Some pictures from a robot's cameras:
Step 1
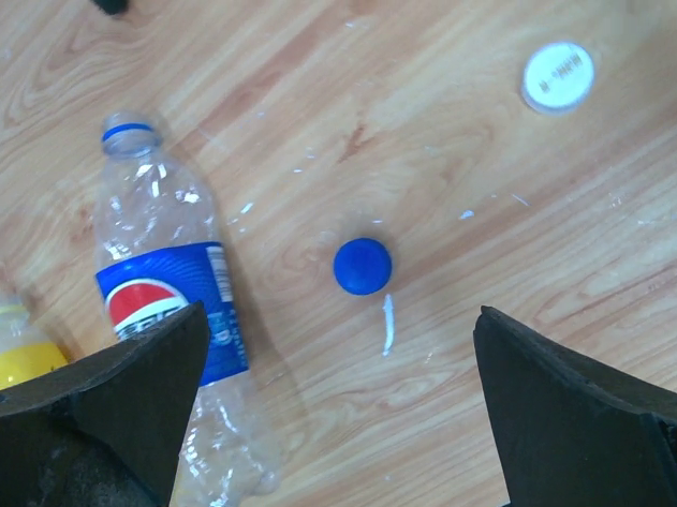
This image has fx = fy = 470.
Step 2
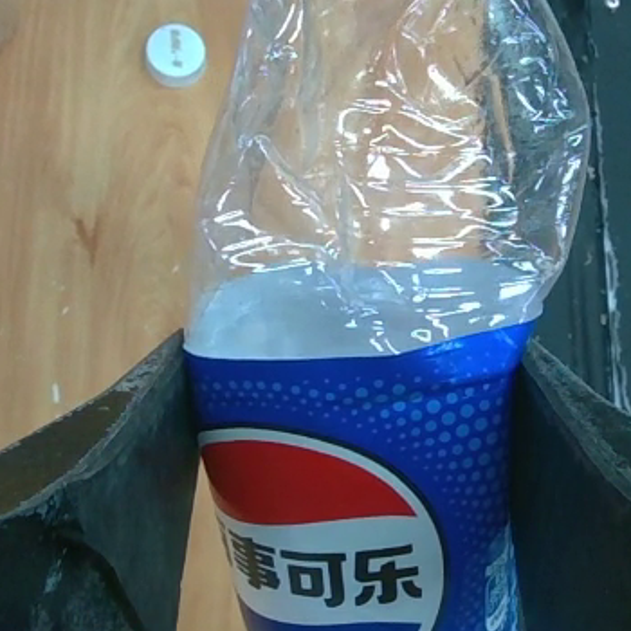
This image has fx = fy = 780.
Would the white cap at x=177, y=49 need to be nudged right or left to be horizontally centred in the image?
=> right
